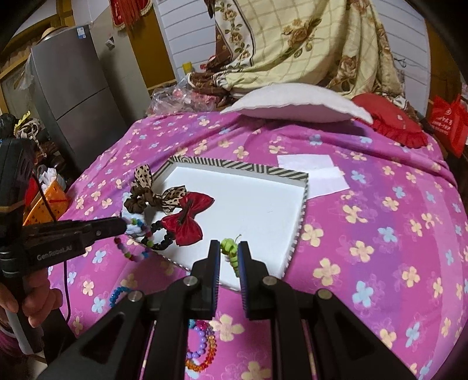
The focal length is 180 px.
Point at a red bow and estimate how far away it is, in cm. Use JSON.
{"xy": [187, 232], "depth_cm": 29.3}
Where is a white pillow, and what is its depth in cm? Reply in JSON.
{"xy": [298, 102], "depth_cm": 38.7}
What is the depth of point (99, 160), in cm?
68.0
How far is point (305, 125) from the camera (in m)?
0.467
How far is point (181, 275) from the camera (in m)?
0.257
